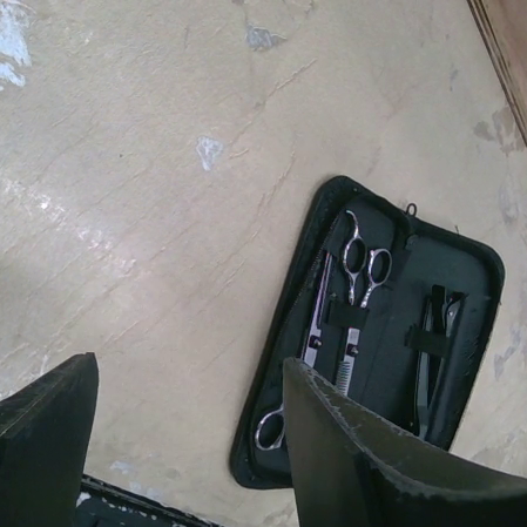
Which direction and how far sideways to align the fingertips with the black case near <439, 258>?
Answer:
Right: 7.1in.
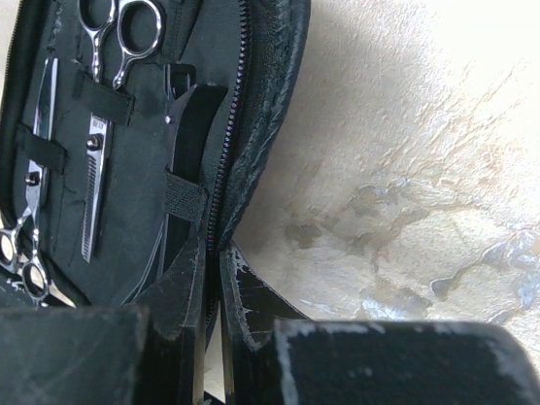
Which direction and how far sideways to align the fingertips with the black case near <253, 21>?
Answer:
Right: 0.5in.
